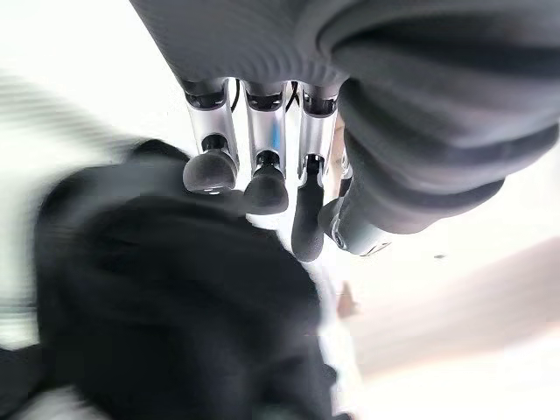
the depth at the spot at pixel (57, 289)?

12.3 cm

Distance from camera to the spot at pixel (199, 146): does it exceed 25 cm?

no

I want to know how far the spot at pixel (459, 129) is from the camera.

4.7 cm

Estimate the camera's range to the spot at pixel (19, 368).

10.9 cm

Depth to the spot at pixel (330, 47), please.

6.0 cm

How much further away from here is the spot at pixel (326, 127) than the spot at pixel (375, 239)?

4.8 cm

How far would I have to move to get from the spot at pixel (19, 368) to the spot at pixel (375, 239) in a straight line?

14.7 cm

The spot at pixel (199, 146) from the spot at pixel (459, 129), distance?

11.3 cm

